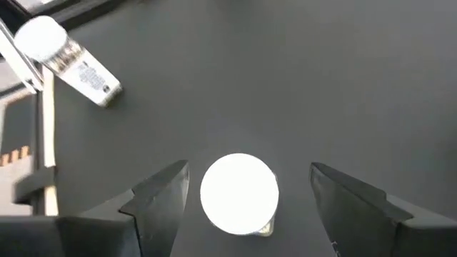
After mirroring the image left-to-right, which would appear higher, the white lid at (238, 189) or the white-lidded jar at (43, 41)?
the white-lidded jar

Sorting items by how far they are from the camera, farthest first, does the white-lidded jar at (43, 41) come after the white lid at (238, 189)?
no

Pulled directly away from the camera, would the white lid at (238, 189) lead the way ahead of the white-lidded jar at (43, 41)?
no

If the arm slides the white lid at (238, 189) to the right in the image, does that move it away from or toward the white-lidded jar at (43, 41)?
away from

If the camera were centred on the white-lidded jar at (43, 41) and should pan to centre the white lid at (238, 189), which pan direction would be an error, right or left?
left

